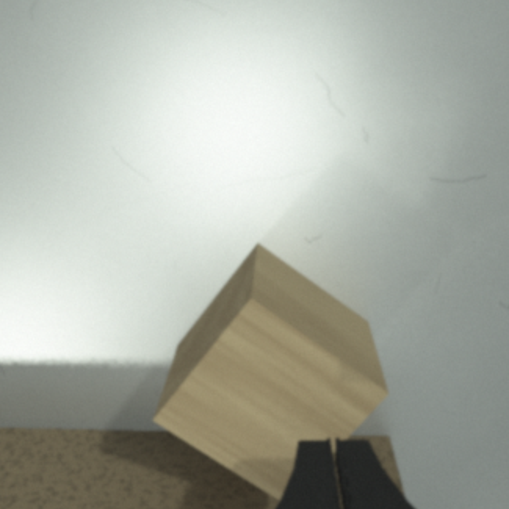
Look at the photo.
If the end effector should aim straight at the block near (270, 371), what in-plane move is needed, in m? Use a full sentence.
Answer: In the wrist camera view, aligning the jaws with the block near (270, 371) takes a move of 0.011 m to the left and 0.008 m up.
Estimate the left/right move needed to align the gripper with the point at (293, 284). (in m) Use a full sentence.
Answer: Seen from the wrist camera, the point at (293, 284) is offset from the fingertips by 0.006 m to the left.
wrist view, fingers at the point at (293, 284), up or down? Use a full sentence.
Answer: To be aimed dead at the point at (293, 284), I should move in my camera view up.
